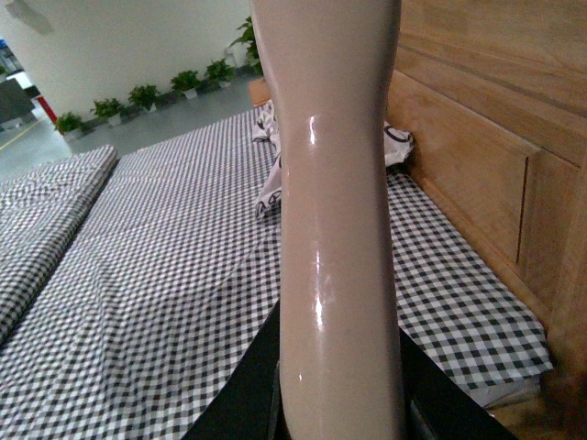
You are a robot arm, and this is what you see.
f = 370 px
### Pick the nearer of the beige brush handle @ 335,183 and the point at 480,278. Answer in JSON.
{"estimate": "beige brush handle @ 335,183"}

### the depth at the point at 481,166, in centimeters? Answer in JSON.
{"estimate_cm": 53.9}

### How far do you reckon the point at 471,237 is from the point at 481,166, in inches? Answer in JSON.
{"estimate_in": 6.0}

